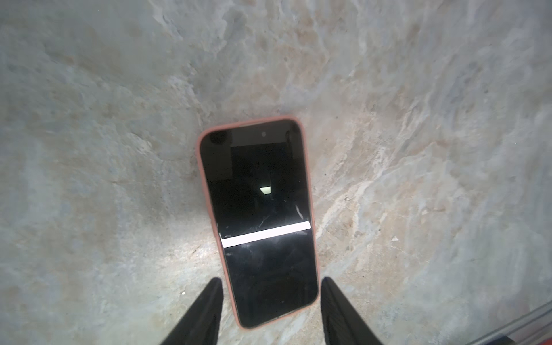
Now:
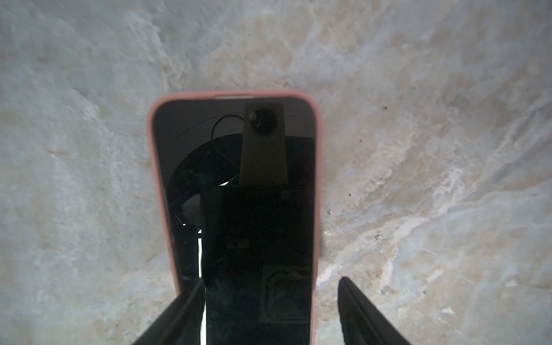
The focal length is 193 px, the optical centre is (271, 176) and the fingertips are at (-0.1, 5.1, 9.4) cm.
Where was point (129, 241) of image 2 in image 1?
[178, 240]
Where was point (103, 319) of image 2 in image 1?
[159, 312]
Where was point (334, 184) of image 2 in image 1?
[315, 169]
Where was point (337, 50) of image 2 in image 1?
[304, 87]
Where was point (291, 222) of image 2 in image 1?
[293, 199]
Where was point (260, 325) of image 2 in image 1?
[283, 277]
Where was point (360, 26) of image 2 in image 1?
[315, 72]
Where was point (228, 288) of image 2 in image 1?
[259, 254]
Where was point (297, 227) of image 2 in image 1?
[297, 202]
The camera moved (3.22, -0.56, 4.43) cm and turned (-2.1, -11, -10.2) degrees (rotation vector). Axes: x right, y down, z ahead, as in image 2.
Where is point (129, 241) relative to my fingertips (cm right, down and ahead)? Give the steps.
In image 1: (178, 240)
Lens distortion: small
Without the rotation = (178, 240) rotated by (2.1, 11, 10.2) degrees = (213, 215)
Parallax in x = 213 - 129 = 84 px
Pixels from centre = 213 - 271 = -58 px
Depth = (focal length * move right - pixels from centre * move ahead) / parallax = (193 * 3.22 - (-58) * 4.43) / 84 = (621.46 - (-256.94)) / 84 = 878.4 / 84 = 10.5 cm
Right of the camera: about -7.7 cm
Down from the camera: about 3.3 cm
Offset = (right, down, depth) - fingertips = (-7.7, 3.3, 10.5) - (-0.1, 5.1, 9.4) = (-7.6, -1.8, 1.1) cm
Between the fingers? no
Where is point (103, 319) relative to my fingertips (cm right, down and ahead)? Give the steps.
In image 1: (159, 312)
Lens distortion: small
Without the rotation = (159, 312) rotated by (2.1, 11, 10.2) degrees = (187, 274)
Parallax in x = 187 - 103 = 84 px
Pixels from centre = 187 - 271 = -84 px
Depth = (focal length * move right - pixels from centre * move ahead) / parallax = (193 * 3.22 - (-84) * 4.43) / 84 = (621.46 - (-372.12)) / 84 = 993.58 / 84 = 11.8 cm
Right of the camera: about -10.3 cm
Down from the camera: about 8.2 cm
Offset = (right, down, depth) - fingertips = (-10.3, 8.2, 11.8) - (-0.1, 5.1, 9.4) = (-10.2, 3.1, 2.4) cm
Between the fingers? no
